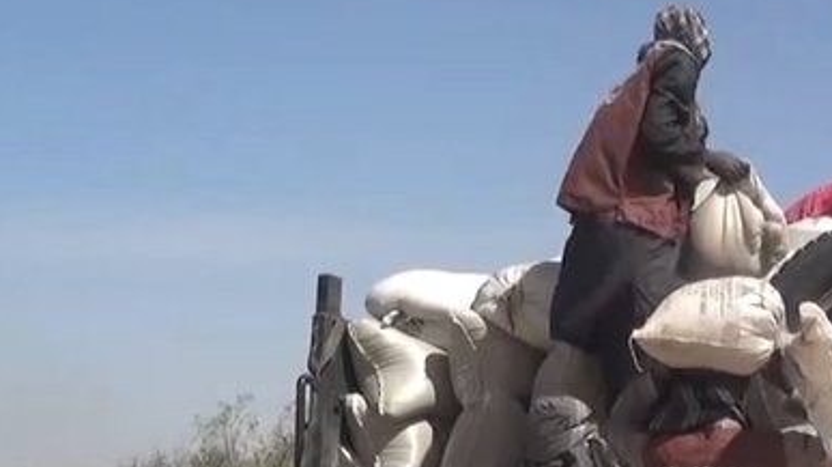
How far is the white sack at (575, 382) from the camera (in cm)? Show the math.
Edge pixels: (531, 397), (609, 397)
True size ≈ 25.0 cm
Apparent size = 609 - 531 = 78 px
Focal length ≈ 1770 px
Depth = focal length × true size / apparent size = 1770 × 25.0 / 78 = 567.3 cm
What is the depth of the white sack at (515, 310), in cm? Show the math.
Edge pixels: (541, 260), (540, 350)
True size ≈ 30.2 cm
Apparent size = √((541 - 540)² + (350 - 260)²) = 90 px
Depth = focal length × true size / apparent size = 1770 × 30.2 / 90 = 593.9 cm
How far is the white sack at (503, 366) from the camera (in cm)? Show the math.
Edge pixels: (498, 329), (498, 400)
True size ≈ 24.5 cm
Apparent size = 400 - 329 = 71 px
Depth = focal length × true size / apparent size = 1770 × 24.5 / 71 = 610.8 cm
